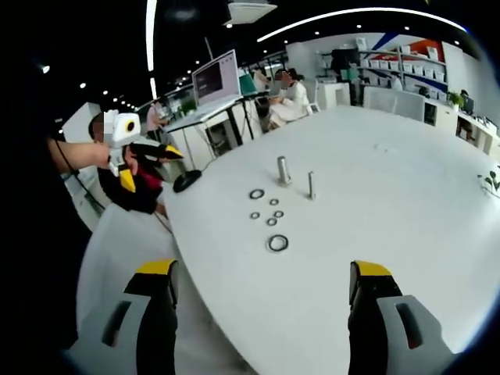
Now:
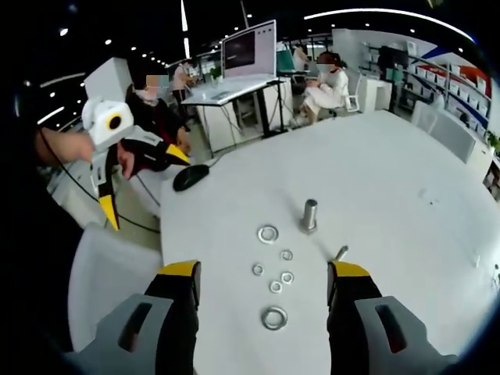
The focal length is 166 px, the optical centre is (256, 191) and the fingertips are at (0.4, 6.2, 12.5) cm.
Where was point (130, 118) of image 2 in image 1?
[139, 126]
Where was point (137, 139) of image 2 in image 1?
[142, 143]
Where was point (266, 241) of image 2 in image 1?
[256, 198]
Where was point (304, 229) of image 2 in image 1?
[282, 183]
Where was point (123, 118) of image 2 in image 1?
[136, 124]
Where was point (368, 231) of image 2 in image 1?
[333, 175]
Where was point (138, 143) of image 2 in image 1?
[144, 146]
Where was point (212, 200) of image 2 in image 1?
[208, 189]
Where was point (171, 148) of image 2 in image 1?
[169, 147]
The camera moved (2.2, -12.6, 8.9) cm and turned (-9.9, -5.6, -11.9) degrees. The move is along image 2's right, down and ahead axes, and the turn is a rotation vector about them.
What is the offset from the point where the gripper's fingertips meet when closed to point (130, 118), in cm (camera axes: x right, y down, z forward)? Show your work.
Match in image 1: (139, 126)
Lens distortion: too large to triangulate
Depth ≈ 18.1 cm
Right of the camera ≈ -19.3 cm
Down from the camera ≈ -11.2 cm
Offset = (right, down, depth) − fingertips = (-19.3, -11.2, 18.1) − (0.4, 6.2, 12.5) = (-19.7, -17.4, 5.6) cm
Would closing now pinch that exact spot? no
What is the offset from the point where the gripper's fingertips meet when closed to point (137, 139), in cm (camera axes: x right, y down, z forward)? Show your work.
Match in image 1: (142, 143)
Lens distortion: too large to triangulate
Depth ≈ 20.8 cm
Right of the camera ≈ -19.2 cm
Down from the camera ≈ -8.4 cm
Offset = (right, down, depth) − fingertips = (-19.2, -8.4, 20.8) − (0.4, 6.2, 12.5) = (-19.6, -14.6, 8.3) cm
Would closing now pinch that exact spot? no
